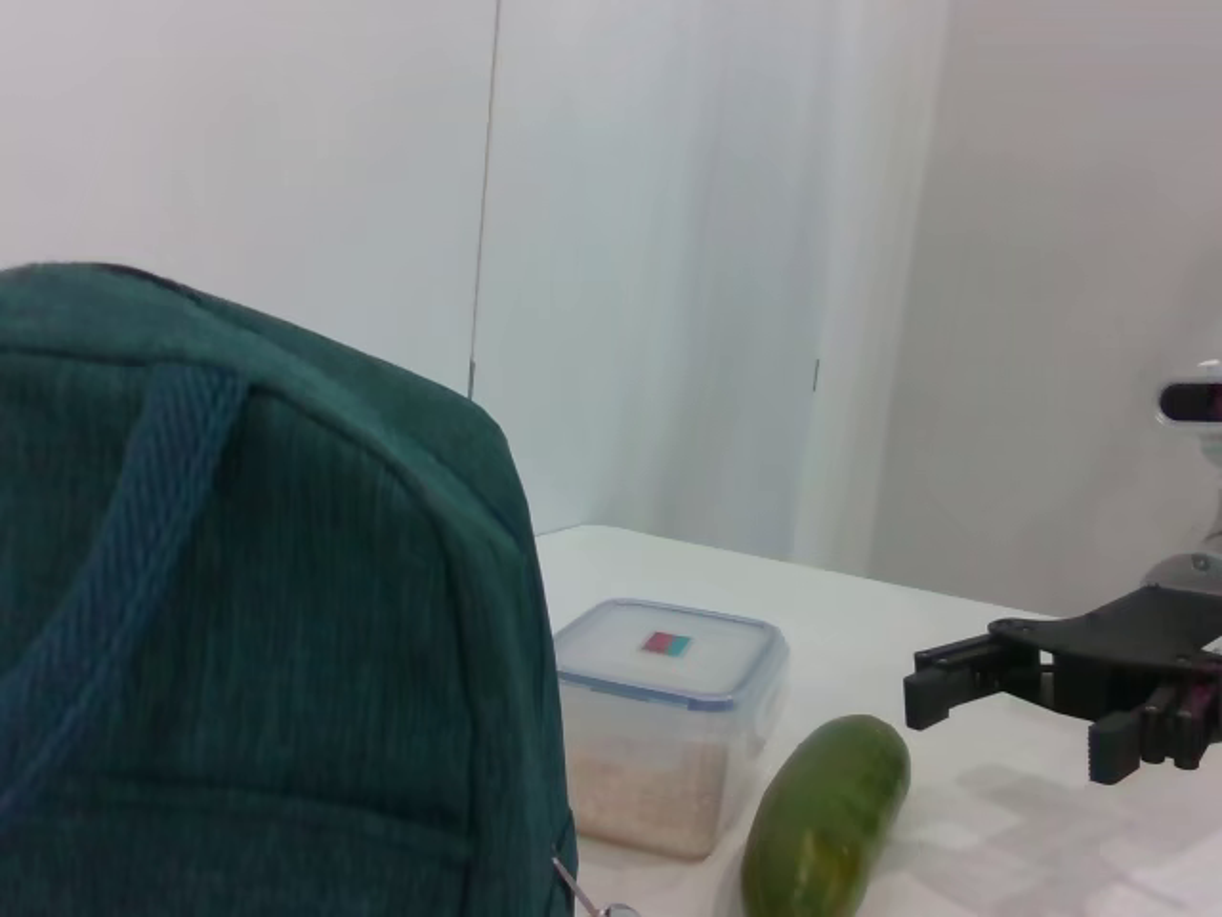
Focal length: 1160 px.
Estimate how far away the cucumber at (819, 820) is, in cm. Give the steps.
Real span: about 4.6 cm
Opposite edges: (765, 797), (881, 846)
Apparent span = sqrt((881 - 765)^2 + (846 - 797)^2) = 126 px
Distance = focal length * real span / apparent span = 1160 * 4.6 / 126 = 42.3 cm
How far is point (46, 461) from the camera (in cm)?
20.0
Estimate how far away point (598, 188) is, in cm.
92.8
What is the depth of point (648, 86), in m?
0.968
